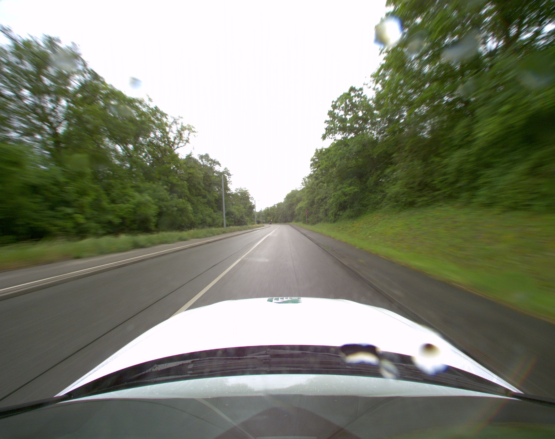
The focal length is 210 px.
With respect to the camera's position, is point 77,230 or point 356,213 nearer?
point 77,230

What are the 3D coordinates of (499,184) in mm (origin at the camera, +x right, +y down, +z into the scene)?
(8657, -1304, 8253)

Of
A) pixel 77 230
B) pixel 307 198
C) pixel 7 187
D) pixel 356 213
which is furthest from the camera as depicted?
pixel 307 198

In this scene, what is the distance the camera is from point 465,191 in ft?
33.9

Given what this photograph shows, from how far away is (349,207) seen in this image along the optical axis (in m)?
25.9

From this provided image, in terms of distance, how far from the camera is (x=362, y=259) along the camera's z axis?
6.70 metres

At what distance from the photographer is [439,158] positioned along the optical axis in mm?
12058

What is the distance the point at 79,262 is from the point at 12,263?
5.12 ft

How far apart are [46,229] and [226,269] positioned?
11.8 m

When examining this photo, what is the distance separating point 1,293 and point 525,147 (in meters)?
16.4

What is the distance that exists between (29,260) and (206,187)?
3859 cm

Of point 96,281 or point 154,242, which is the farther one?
point 154,242

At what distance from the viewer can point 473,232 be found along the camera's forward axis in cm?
733

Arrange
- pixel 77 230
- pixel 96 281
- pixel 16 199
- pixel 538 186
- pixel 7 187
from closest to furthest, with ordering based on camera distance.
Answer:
1. pixel 96 281
2. pixel 538 186
3. pixel 7 187
4. pixel 16 199
5. pixel 77 230

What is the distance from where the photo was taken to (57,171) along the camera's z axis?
1107 cm

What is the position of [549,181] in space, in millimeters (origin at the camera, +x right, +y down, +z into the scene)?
(7978, -1083, 6174)

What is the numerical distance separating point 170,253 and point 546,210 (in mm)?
14332

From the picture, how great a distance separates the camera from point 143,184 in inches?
820

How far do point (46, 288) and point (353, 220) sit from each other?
874 inches

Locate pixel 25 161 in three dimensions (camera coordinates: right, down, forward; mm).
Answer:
(-10825, -2379, 8782)

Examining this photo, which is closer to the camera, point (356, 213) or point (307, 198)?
point (356, 213)

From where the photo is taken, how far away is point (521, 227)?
6199 mm

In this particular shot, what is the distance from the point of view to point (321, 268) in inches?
256
